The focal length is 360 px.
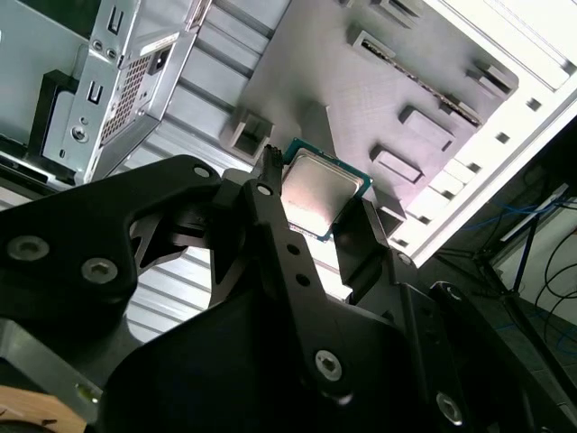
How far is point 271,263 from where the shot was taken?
0.087 meters

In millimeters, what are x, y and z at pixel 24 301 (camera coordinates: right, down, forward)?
(-46, 15, 61)

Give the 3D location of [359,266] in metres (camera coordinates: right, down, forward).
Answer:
(0.027, 0.020, 0.135)

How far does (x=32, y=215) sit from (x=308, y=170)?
10.0 centimetres

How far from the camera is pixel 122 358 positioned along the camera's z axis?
0.217 feet

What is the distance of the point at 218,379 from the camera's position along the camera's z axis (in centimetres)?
6.3

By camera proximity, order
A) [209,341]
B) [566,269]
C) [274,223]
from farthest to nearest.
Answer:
[566,269] → [274,223] → [209,341]

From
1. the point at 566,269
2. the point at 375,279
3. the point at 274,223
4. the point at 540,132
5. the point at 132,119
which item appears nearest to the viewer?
the point at 274,223

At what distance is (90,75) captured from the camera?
0.176m

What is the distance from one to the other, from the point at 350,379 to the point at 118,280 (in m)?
0.048

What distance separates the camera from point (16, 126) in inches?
8.02

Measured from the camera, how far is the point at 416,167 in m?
0.378

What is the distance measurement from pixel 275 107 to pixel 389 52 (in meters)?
0.115

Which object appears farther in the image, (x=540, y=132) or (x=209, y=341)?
(x=540, y=132)

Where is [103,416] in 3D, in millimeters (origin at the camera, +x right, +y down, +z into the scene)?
(-28, 31, 54)

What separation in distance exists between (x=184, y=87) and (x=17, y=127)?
0.169 m

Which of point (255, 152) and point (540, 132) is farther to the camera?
point (540, 132)

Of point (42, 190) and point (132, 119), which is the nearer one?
point (42, 190)

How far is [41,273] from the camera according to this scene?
0.204 feet

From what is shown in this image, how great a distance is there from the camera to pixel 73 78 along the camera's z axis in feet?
0.615

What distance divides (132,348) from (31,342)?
1.7 cm

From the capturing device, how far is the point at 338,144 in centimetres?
36.8

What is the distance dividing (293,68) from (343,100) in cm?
5.6
